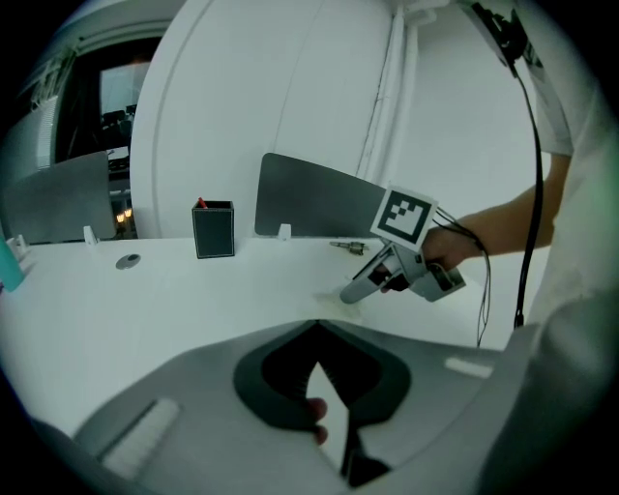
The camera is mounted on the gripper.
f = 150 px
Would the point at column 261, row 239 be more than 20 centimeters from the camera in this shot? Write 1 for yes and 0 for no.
1
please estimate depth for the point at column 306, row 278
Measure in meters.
Roughly 0.321 meters
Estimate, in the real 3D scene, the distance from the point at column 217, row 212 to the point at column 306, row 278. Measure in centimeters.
Roughly 23.6 centimeters
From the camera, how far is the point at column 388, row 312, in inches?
Roughly 10.8 inches
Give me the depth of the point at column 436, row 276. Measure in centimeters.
Roughly 14.7 centimeters
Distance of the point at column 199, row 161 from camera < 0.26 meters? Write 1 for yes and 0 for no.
0
